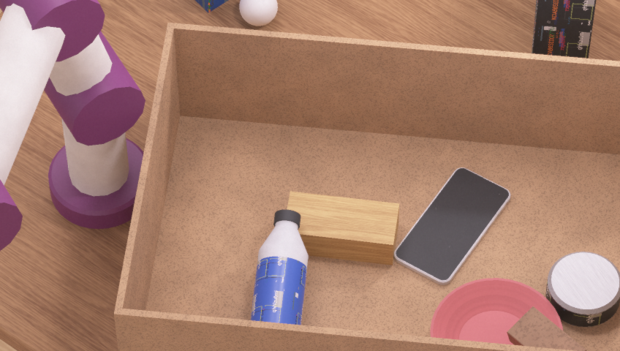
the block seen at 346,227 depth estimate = 2.97 metres
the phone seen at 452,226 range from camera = 3.01 metres
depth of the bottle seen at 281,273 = 2.90 metres
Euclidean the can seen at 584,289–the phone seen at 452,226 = 0.18 metres
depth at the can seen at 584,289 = 2.93 metres
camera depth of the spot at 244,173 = 3.07 metres
